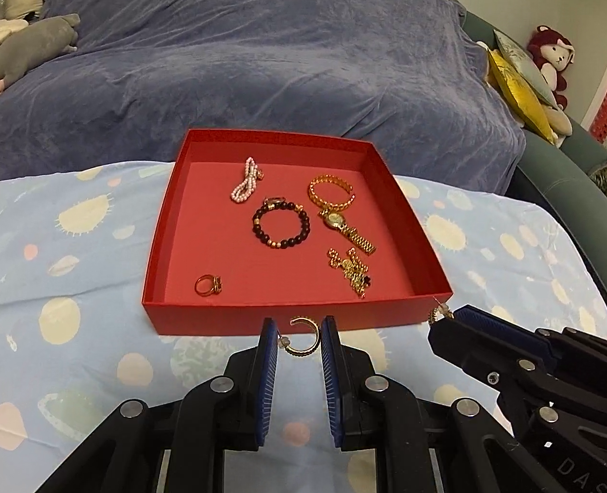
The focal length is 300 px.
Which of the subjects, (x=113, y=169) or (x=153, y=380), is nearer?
(x=153, y=380)

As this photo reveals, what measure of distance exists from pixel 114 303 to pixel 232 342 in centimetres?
10.8

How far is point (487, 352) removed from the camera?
3.81 inches

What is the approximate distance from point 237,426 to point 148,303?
0.135m

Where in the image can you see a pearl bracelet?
(245,186)

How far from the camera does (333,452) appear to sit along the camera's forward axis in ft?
0.569

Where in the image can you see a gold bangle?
(331, 193)

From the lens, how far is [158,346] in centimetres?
19.9

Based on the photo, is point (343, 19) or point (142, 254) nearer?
point (142, 254)

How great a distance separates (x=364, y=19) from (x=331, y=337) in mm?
1292

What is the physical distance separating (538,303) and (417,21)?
4.324 feet

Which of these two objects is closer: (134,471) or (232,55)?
(134,471)

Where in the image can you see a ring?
(208,286)

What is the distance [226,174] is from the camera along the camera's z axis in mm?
350

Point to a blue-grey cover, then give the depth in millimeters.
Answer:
(252,51), 764 millimeters

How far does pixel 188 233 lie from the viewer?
0.278m

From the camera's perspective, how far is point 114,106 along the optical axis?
596mm

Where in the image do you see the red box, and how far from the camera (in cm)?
[288,312], 20.0 cm

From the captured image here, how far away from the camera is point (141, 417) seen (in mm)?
60

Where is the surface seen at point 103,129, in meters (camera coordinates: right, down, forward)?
(-0.530, -0.314, 0.620)

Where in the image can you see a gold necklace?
[350,270]

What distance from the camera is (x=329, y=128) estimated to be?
76.3 centimetres

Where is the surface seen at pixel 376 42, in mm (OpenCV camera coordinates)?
(289, -812, 959)
